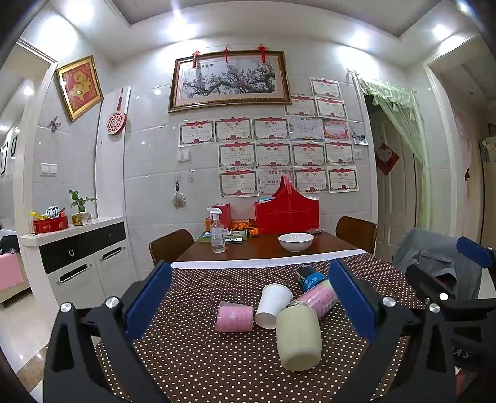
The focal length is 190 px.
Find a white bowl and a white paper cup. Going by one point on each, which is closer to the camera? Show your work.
White bowl: pixel (293, 244), depth ≈ 81.2 cm
White paper cup: pixel (276, 295), depth ≈ 37.7 cm
Depths: 37.7 < 81.2
Closer: white paper cup
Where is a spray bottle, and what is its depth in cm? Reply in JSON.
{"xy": [217, 241], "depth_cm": 91.0}
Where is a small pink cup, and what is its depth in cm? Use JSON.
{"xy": [233, 316], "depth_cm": 32.5}
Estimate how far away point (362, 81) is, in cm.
128.7
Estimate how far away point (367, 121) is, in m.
1.352
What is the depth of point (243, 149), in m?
1.361
